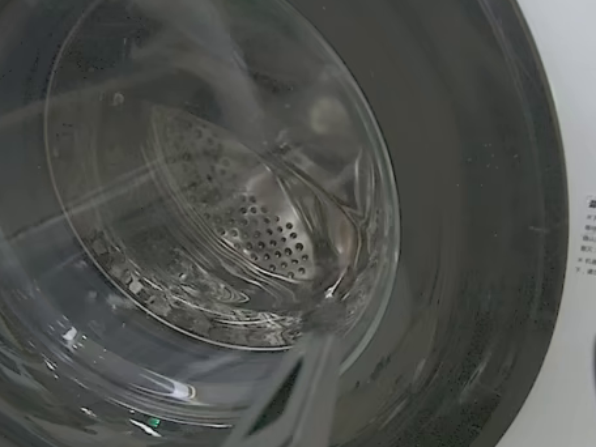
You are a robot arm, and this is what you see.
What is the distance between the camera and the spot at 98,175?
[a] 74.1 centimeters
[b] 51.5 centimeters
b
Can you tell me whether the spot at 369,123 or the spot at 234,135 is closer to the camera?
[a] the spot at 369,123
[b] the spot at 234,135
a
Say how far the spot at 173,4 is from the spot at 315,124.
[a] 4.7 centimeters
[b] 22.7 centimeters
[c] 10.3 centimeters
c
